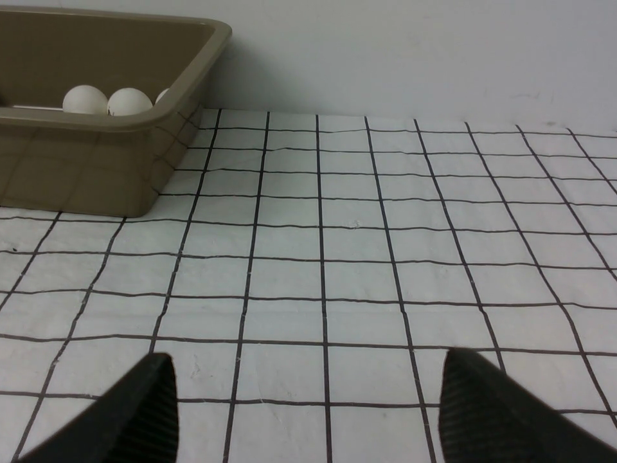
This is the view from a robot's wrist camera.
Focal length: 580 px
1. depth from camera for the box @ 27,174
It's 400 mm away.
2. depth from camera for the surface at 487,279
It's 381 mm away.
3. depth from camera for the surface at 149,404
It's 95 mm away.
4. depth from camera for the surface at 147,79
It's 548 mm away.
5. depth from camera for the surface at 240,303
It's 350 mm away.
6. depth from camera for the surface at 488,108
It's 571 mm away.
